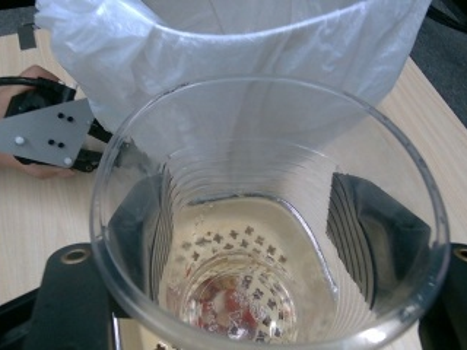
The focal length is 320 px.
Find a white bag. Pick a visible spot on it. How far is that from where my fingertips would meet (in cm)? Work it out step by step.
Where the fingertips would meet: pixel (247, 199), depth ≈ 11.2 cm
White bag: pixel (133, 47), depth ≈ 15.4 cm
Ahead = object depth - fingertip depth = 15.4 - 11.2 = 4.2 cm
Right of the fingertips ≈ -5.2 cm
Down from the fingertips ≈ -7.1 cm
Total distance = √(ahead² + right² + down²) = √(4.2² + (-5.2)² + (-7.1)²) = 9.8 cm
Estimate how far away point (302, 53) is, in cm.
15.7
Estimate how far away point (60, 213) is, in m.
0.366
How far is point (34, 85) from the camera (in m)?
0.256
